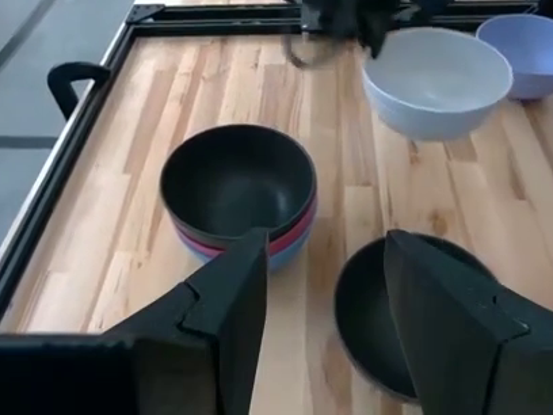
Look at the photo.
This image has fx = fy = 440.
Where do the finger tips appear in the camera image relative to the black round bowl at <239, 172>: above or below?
below

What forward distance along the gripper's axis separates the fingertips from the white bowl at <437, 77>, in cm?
39.4

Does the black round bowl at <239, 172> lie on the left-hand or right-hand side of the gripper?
left

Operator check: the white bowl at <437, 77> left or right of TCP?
right

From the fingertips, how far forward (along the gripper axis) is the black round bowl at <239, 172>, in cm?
37.6

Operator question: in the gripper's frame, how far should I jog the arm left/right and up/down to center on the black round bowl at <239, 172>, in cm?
left 7.4; down 11.4

